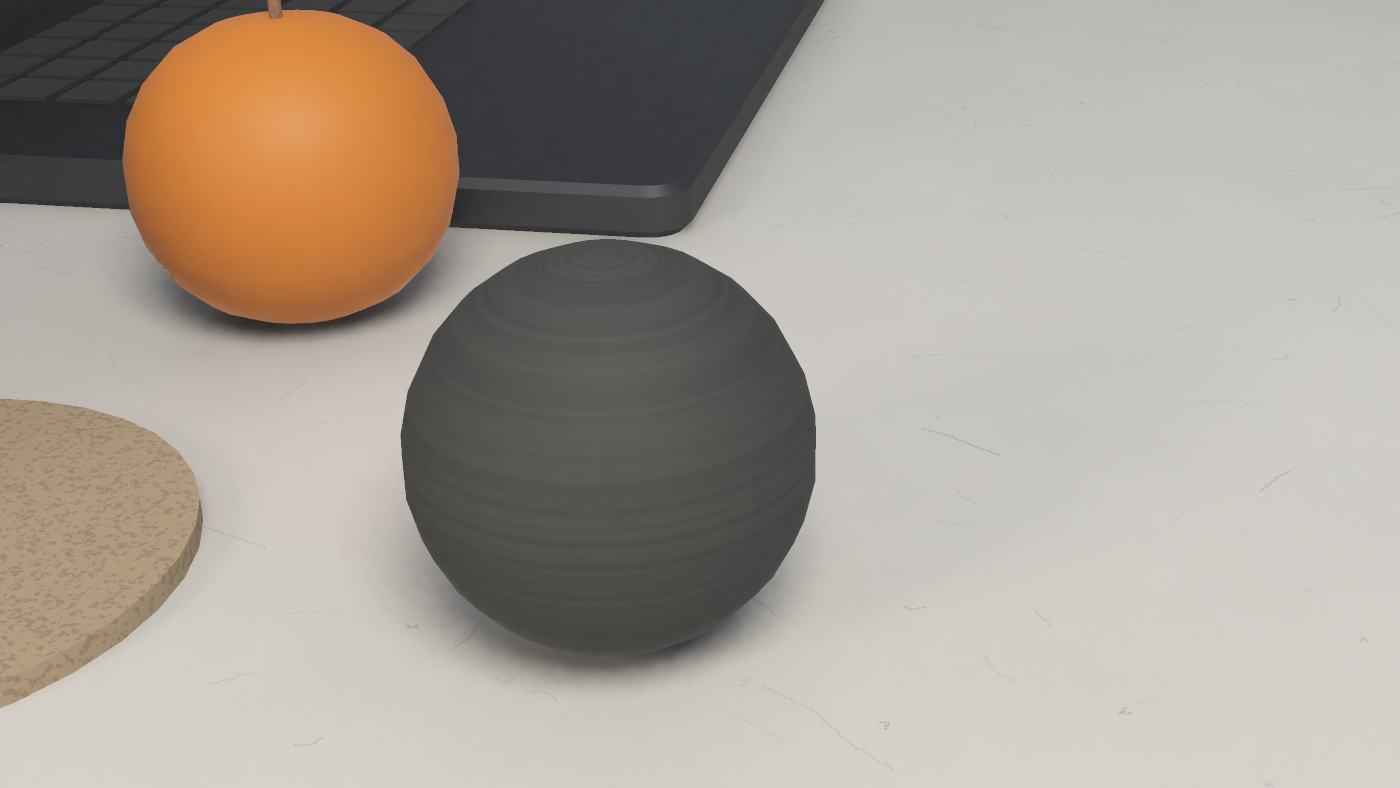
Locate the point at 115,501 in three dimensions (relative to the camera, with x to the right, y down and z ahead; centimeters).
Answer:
(-9.3, 1.7, 29.6)

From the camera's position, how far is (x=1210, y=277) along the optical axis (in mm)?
381

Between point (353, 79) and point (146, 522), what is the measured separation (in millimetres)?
96

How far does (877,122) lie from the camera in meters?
0.480

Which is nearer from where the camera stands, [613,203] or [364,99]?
[364,99]

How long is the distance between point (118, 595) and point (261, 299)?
3.57 inches

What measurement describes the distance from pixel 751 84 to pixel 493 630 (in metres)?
0.242

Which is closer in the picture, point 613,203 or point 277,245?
point 277,245

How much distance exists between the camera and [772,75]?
503 millimetres

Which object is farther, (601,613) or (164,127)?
(164,127)

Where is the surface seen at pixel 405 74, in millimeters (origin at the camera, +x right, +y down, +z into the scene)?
(-55, -60, 351)

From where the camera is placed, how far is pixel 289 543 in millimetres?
290

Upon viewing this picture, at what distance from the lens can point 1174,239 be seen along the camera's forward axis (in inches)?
15.77

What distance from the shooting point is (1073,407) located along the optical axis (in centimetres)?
32.8

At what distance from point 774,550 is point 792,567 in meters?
0.038

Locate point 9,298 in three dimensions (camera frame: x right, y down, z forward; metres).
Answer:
(-0.142, -0.020, 0.384)

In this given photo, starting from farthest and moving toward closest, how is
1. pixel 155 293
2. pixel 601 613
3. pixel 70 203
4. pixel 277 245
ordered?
pixel 70 203
pixel 155 293
pixel 277 245
pixel 601 613

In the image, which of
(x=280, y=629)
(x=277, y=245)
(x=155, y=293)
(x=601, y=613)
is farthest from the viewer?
(x=155, y=293)

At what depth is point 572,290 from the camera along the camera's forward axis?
0.774 ft

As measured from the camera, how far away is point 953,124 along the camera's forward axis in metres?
0.477

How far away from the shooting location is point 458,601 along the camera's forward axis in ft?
0.899

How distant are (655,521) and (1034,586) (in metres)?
0.072

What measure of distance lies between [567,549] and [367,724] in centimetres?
4.1
